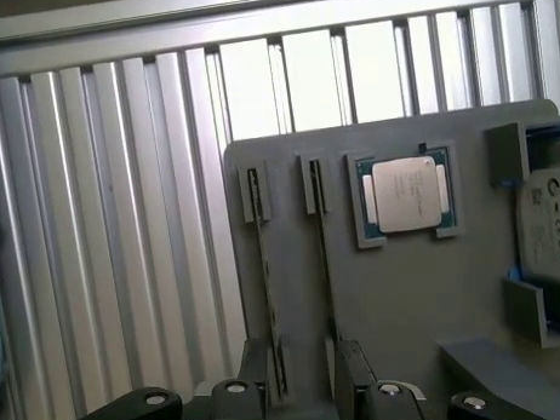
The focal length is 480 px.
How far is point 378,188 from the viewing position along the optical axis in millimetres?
283

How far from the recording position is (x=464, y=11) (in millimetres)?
306

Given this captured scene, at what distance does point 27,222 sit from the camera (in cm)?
29.8

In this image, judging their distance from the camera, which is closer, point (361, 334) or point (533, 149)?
point (533, 149)

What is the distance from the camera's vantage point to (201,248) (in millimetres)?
302

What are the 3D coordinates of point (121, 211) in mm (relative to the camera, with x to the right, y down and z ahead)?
(-101, 1, 300)

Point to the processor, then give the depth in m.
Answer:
(404, 195), 0.283 m

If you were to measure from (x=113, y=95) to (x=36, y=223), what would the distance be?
96 mm

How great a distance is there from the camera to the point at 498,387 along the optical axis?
0.229 meters

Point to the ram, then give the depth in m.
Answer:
(268, 288), 0.292 m

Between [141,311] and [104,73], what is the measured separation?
0.503 ft

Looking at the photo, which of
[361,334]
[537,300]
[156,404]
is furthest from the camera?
[361,334]

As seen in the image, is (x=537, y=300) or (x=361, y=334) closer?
(x=537, y=300)

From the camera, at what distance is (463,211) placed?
0.947 ft

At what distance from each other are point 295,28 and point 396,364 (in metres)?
0.220

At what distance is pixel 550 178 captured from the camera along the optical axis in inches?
10.04

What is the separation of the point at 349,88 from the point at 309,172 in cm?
6.9

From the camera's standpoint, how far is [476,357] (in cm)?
27.2

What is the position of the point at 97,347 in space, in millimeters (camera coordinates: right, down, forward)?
(-118, 89, 300)
